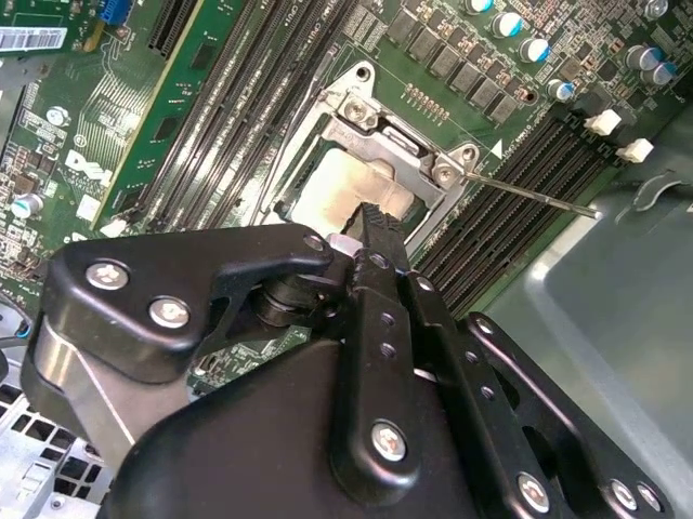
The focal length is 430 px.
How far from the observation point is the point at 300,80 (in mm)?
167

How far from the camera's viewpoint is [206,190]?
0.612 ft

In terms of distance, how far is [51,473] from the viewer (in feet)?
0.748

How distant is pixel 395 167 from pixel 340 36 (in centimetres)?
5.4

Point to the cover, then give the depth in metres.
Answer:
(395, 162), 0.177 metres

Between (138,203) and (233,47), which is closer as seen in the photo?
(233,47)

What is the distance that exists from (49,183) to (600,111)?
0.752 feet

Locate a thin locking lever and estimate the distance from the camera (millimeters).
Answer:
(541, 197), 189 millimeters

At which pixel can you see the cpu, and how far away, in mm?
(337,184), 181 mm

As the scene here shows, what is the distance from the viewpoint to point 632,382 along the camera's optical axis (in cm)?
14.4

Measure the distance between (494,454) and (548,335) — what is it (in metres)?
0.131

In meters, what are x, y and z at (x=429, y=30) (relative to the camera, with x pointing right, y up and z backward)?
(0.031, 0.083, -0.155)

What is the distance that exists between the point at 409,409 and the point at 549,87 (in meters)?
0.155

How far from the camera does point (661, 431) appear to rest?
13.0cm

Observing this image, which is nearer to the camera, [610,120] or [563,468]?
[563,468]

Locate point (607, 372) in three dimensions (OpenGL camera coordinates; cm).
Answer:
(9.5, -4.1, -15.3)

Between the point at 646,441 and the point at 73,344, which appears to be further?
the point at 646,441

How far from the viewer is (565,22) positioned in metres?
0.161

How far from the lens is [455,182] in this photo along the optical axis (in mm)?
188

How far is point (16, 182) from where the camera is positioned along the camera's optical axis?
18.1 cm
